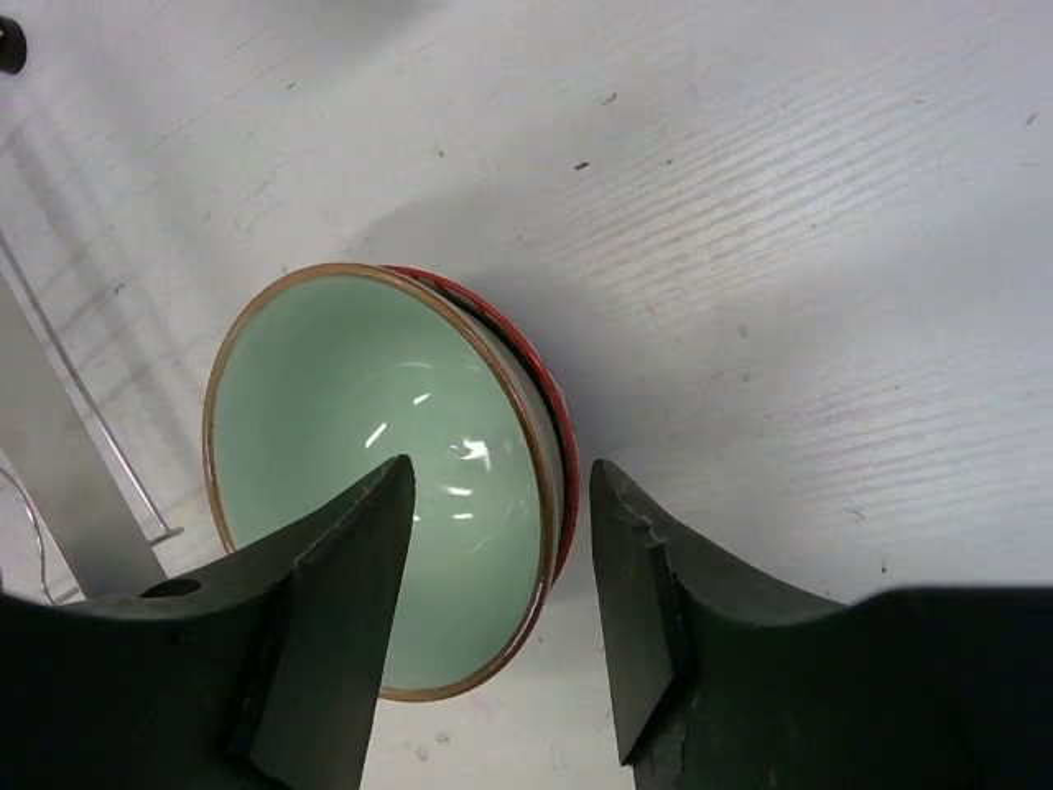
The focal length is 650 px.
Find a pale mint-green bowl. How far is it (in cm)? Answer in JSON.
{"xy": [349, 369], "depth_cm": 20.5}
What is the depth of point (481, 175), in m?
0.221
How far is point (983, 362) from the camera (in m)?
0.178
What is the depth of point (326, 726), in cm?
8.7
